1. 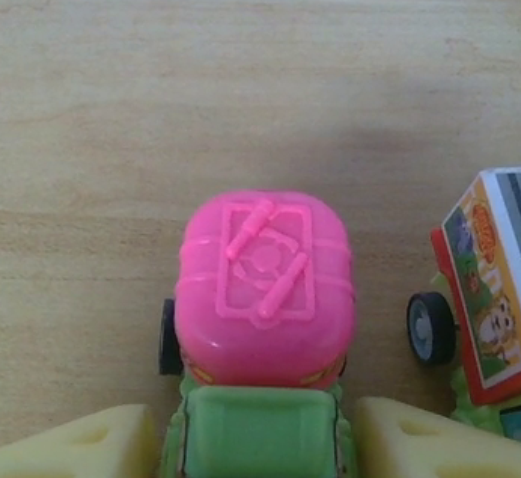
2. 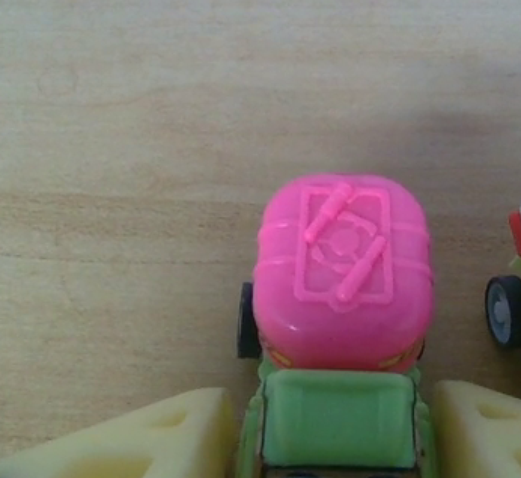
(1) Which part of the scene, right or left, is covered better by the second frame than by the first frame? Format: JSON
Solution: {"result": "left"}
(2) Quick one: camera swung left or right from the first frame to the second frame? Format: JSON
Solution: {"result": "left"}
